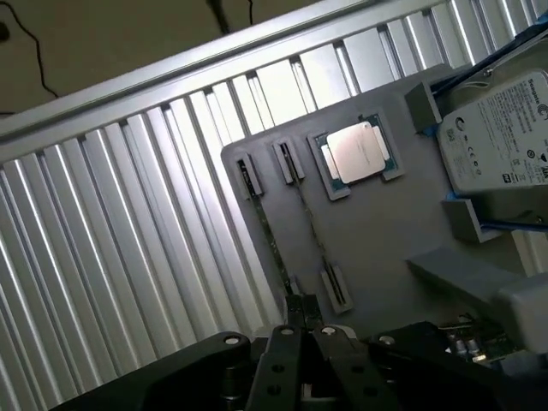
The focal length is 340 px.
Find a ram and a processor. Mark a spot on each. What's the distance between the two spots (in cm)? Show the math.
Ram: at (273, 244), depth ≈ 27.8 cm
Processor: at (355, 154), depth ≈ 26.7 cm
Offset in the image plane ≈ 9.7 cm
Depth offset = 27.8 - 26.7 = 1.1 cm
Total distance = √(offset in the image plane² + depth offset²) = √(9.7² + 1.1²) = 9.8 cm
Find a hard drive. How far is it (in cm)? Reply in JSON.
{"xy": [501, 128], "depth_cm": 19.8}
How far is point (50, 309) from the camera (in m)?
0.301
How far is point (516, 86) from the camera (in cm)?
17.6
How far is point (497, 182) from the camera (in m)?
0.219
